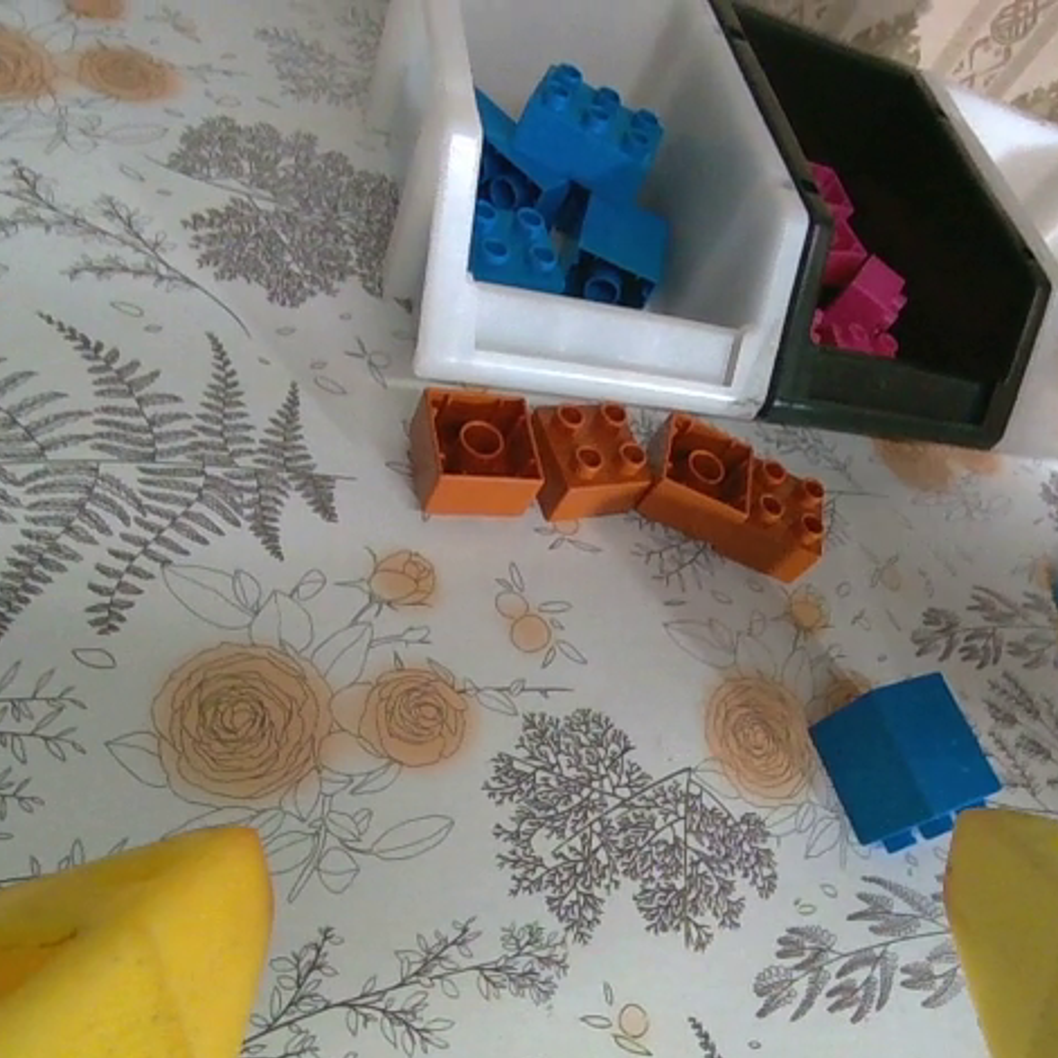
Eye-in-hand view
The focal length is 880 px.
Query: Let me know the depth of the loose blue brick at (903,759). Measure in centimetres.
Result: 24.9 cm
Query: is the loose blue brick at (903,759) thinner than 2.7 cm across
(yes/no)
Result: no
